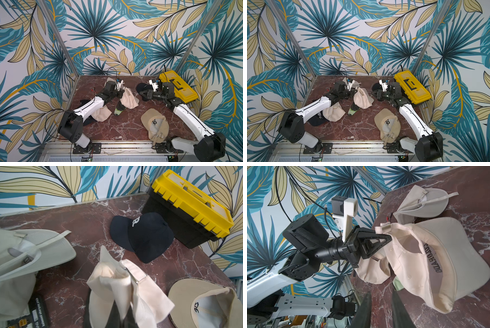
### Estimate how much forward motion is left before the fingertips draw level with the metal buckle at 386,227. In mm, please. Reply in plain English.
The metal buckle at 386,227: 152 mm.

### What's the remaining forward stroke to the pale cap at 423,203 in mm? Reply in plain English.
363 mm along the approach axis.

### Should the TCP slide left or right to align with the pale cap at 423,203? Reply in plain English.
I'm going with right.

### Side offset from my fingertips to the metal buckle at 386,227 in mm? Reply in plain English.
11 mm right.

